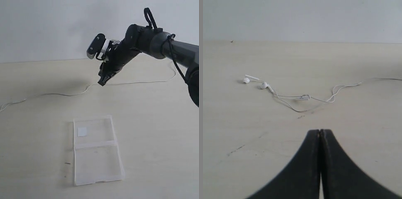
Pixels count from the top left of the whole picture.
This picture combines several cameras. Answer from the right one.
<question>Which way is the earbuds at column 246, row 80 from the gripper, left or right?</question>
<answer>left</answer>
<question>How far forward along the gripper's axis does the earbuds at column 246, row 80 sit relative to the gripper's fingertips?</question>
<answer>0.341m</answer>
